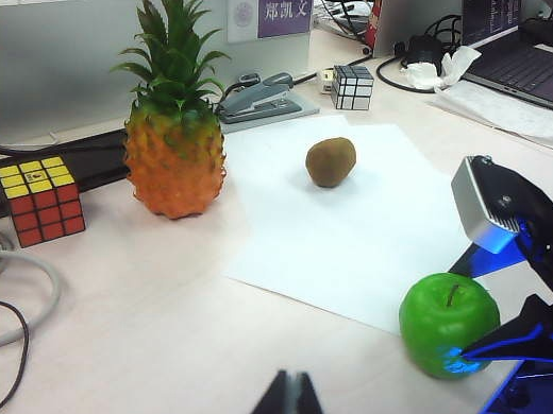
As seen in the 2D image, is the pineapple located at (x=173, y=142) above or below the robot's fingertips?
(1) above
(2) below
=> (1) above
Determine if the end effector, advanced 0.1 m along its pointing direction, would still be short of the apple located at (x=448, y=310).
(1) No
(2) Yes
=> (2) Yes
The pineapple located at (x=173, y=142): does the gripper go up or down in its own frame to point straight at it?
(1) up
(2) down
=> (2) down
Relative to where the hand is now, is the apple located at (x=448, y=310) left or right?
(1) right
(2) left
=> (1) right
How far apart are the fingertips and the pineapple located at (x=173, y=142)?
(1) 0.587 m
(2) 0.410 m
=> (2) 0.410 m
